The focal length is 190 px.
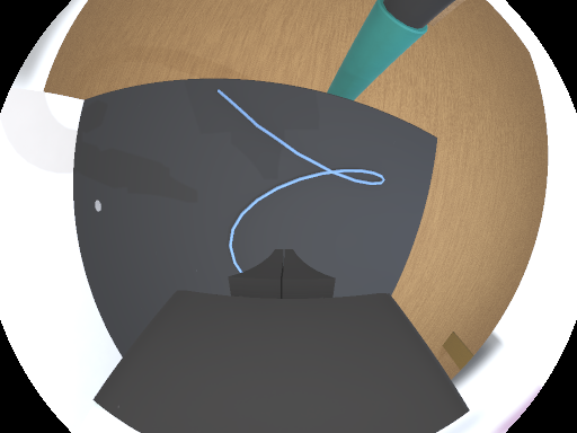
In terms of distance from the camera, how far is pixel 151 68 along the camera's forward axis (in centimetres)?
84.6

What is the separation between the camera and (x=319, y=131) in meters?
0.19

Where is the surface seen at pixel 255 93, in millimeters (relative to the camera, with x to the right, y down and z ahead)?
(-38, -140, 183)

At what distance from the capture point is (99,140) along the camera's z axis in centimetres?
18.6

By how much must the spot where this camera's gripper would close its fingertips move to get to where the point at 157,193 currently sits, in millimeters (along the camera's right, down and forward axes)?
(-170, -61, 69)

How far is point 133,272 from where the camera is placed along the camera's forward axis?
23.9cm

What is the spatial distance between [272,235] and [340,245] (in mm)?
84

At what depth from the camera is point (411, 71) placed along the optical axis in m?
0.87

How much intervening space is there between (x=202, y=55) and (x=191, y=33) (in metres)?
0.31

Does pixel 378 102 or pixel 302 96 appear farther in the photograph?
pixel 378 102

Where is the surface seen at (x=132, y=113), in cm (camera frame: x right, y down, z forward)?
(-22.5, -14.9, 18.1)

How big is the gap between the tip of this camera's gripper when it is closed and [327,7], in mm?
1682

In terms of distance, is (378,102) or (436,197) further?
(436,197)

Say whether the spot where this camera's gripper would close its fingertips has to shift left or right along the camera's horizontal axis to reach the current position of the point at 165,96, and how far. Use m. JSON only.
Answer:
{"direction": "left", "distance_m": 0.159}

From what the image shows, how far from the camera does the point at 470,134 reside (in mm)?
954

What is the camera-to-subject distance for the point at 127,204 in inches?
8.35

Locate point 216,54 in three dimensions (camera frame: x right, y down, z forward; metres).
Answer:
(-0.465, -1.050, 0.860)

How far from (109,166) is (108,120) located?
0.259 ft

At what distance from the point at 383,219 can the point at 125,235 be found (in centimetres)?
37.7

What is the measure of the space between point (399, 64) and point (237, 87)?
1.40 meters

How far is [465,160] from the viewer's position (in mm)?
1009

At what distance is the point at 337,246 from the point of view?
0.740 feet

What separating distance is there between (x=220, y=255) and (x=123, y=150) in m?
0.22

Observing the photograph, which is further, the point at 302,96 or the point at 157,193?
the point at 157,193
